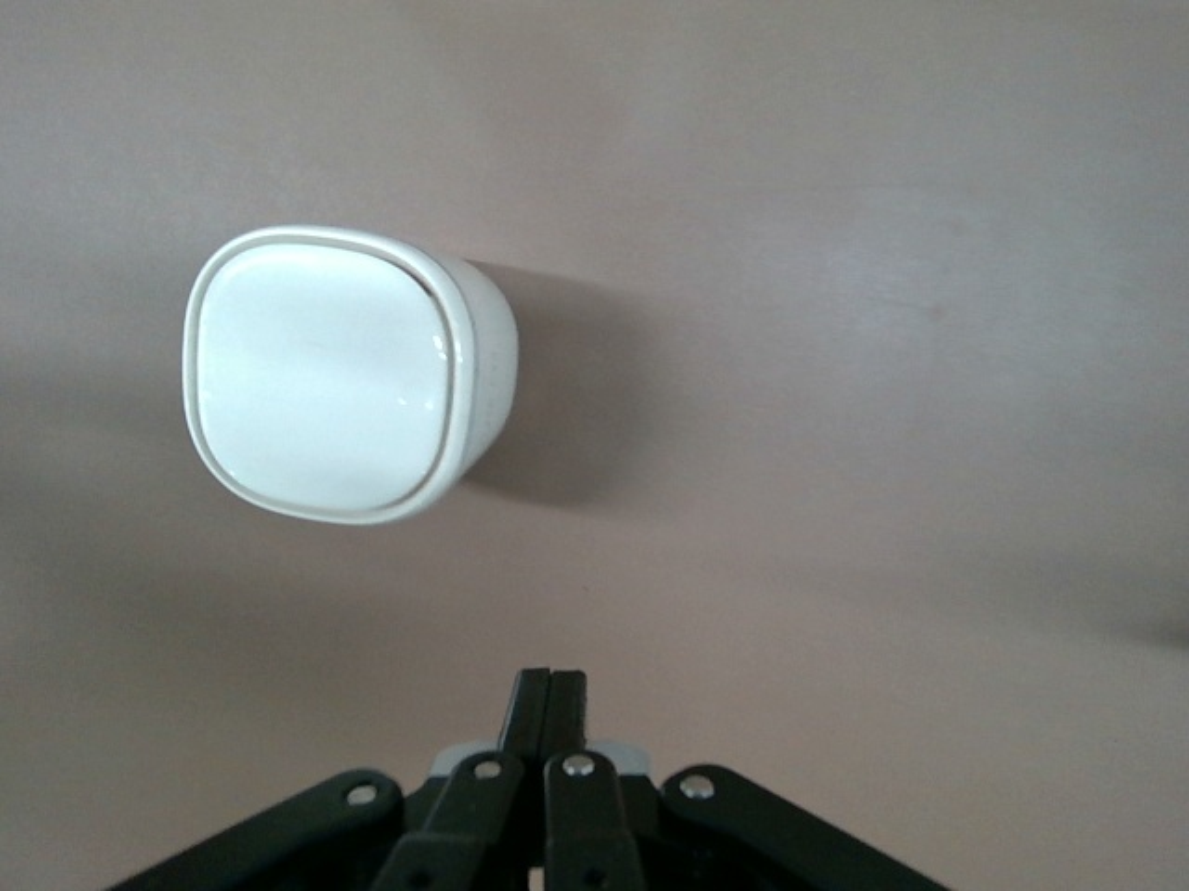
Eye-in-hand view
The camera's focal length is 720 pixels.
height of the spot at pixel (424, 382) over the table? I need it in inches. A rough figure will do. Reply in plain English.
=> Its height is 5 in.
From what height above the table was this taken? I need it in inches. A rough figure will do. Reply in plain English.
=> It's 17 in up.
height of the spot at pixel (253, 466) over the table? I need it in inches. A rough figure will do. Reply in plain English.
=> It's 5 in up.
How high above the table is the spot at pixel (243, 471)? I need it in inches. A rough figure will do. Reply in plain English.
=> It's 5 in up.
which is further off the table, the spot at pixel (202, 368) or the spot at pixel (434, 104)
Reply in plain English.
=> The spot at pixel (202, 368) is higher.
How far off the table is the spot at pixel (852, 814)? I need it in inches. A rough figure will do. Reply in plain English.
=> Its height is 0 in.
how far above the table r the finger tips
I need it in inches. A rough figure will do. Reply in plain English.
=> The drop is 12 in.
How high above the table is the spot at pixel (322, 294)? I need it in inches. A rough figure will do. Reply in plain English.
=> Its height is 5 in.
